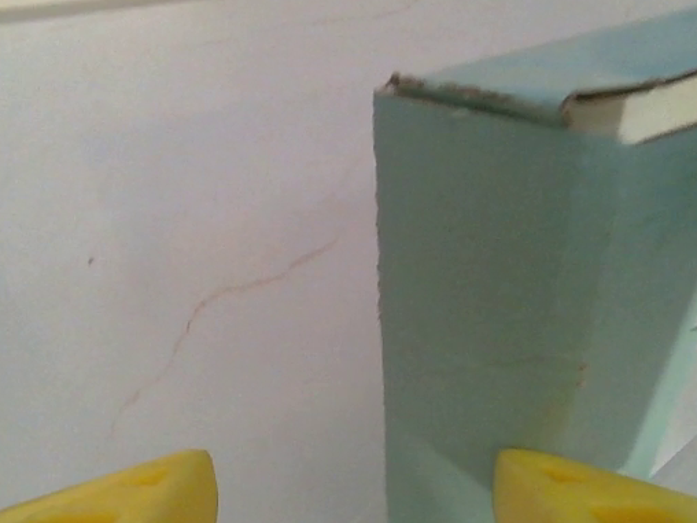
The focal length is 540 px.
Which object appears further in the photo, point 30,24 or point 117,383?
point 30,24

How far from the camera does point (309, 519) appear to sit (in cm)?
17.9

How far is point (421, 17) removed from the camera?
43.0 centimetres

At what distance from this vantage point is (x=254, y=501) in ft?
0.59

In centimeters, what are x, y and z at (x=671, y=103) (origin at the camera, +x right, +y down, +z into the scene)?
(4.3, -2.1, 7.1)

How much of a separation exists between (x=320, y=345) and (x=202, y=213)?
9.7 cm

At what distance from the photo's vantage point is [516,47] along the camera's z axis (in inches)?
15.99

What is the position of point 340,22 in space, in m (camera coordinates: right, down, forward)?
(-0.006, -0.182, 0.415)

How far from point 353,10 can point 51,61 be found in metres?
0.22

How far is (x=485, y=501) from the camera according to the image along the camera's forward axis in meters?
0.10

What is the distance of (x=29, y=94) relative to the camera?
0.33 meters

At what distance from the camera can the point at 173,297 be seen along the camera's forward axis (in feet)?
0.78

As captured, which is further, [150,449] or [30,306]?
[30,306]

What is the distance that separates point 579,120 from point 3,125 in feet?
1.12

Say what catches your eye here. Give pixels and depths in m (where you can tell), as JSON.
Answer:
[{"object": "tabletop", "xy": [224, 304], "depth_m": 0.235}, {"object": "box", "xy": [511, 304]}]

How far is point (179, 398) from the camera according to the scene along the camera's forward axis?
0.20 metres

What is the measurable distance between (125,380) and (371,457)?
0.10 m

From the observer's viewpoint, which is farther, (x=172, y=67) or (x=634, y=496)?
(x=172, y=67)
